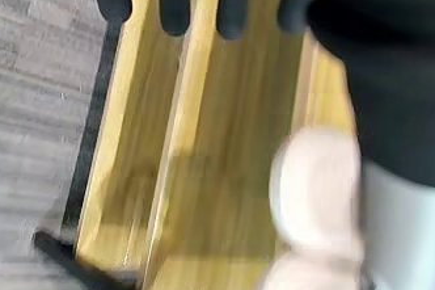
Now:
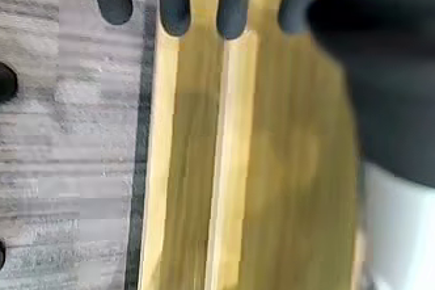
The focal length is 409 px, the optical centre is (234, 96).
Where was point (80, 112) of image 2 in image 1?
[50, 34]
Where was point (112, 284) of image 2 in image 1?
[51, 211]
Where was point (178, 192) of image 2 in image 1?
[135, 113]
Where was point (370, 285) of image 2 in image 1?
on the gripper
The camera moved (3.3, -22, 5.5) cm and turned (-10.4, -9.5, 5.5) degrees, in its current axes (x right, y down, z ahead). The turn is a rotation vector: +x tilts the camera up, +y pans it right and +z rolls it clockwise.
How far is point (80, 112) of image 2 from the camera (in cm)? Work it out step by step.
In image 1: (50, 34)
Lens distortion: small
Without the rotation = (50, 34) rotated by (10.4, 9.5, -5.5) degrees = (113, -24)
Parallax in y = -24 - 112 = -136 px
Pixels from centre = -24 - 96 = -120 px
Depth = (focal length * move down - pixels from centre * move ahead) / parallax = (409 * (-22) - (-120) * 5.5) / (-136) = (-8998 - (-660)) / (-136) = -8338 / (-136) = 61.3 cm
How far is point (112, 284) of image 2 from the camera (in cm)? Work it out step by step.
In image 1: (51, 211)
Lens distortion: small
Without the rotation = (51, 211) rotated by (10.4, 9.5, -5.5) degrees = (139, 142)
Parallax in y = 142 - 284 = -142 px
Pixels from centre = 142 - 96 = 46 px
Depth = (focal length * move down - pixels from centre * move ahead) / parallax = (409 * (-22) - 46 * 5.5) / (-142) = (-8998 - 253) / (-142) = -9251 / (-142) = 65.1 cm
